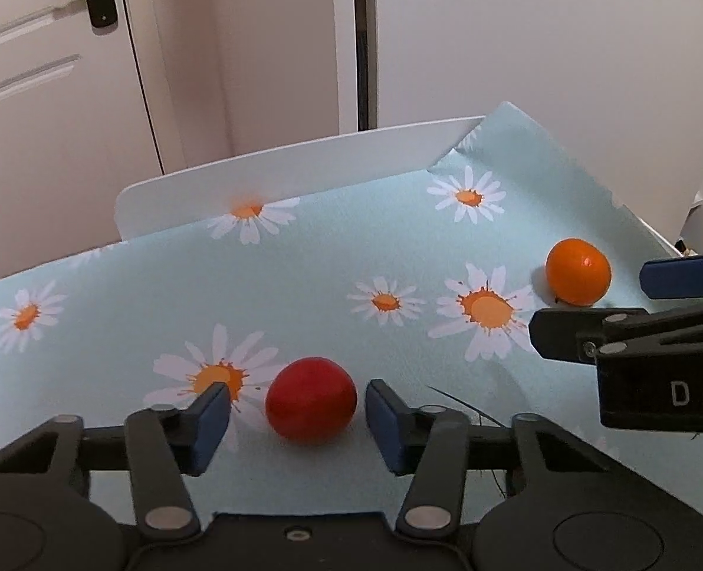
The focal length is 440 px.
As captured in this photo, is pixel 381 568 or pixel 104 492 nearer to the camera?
pixel 381 568

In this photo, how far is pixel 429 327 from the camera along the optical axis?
0.204 m

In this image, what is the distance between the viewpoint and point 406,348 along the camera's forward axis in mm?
194

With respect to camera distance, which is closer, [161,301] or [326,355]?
[326,355]

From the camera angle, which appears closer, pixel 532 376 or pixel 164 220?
pixel 532 376

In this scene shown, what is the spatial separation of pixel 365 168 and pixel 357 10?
132 millimetres

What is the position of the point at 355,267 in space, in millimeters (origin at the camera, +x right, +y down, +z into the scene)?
(2, -10, 235)

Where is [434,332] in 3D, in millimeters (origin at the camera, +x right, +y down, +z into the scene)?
(39, 21, 202)

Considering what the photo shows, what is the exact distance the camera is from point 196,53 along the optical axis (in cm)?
91.1

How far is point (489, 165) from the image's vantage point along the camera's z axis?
28.9cm

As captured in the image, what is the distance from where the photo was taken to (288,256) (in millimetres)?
240

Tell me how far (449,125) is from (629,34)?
14.42 inches

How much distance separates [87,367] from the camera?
18.0 cm

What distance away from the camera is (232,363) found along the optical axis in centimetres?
18.7

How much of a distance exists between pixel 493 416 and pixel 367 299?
8.5cm

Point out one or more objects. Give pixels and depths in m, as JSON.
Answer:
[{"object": "daisy-print tablecloth", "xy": [363, 250], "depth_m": 0.246}, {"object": "orange", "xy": [578, 270], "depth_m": 0.199}, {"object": "small red fruit", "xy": [311, 400], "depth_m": 0.147}]

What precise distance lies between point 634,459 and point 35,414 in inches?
10.46

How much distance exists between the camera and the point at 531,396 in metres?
0.174
